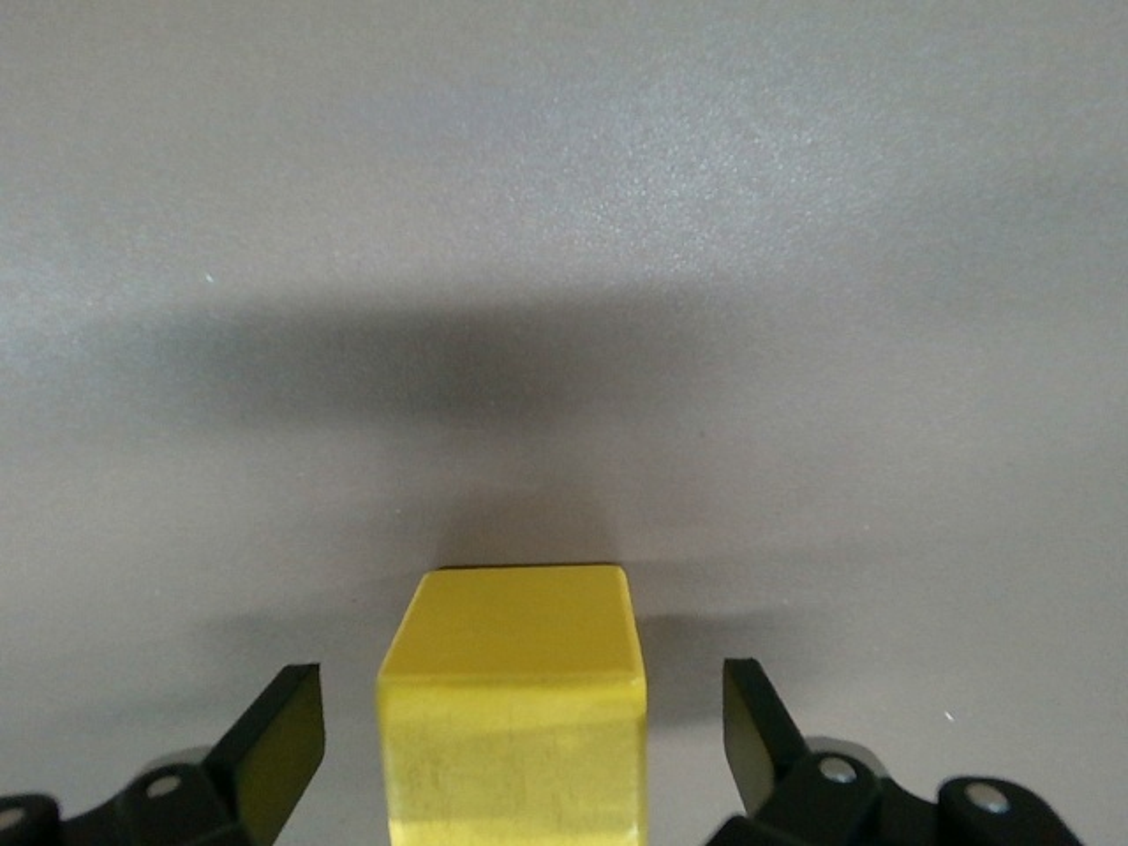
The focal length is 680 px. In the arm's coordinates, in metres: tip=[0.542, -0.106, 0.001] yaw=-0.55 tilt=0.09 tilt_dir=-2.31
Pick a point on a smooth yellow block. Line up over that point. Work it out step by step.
Smooth yellow block: at (512, 686)
Where the gripper would land: (523, 674)
Gap right in the image: about 0.001 m
Gap up in the image: about 0.022 m
Image right, in the arm's axes = (cos(yaw), sin(yaw)) = (cos(-0.55), sin(-0.55)) = (0.853, -0.523)
Image up, in the arm's axes = (-sin(yaw), cos(yaw)) = (0.523, 0.853)
Move = gap right * image right + gap up * image up = 0.001 * (0.853, -0.523) + 0.022 * (0.523, 0.853) = (0.012, 0.018) m
Target = tip + move = (0.542, -0.106) + (0.012, 0.018) = (0.554, -0.088) m
Distance to move = sqrt(0.012^2 + 0.018^2) = 0.022 m
Lined up to begin with (within 0.02 m)? 0.022 >= 0.02, so no
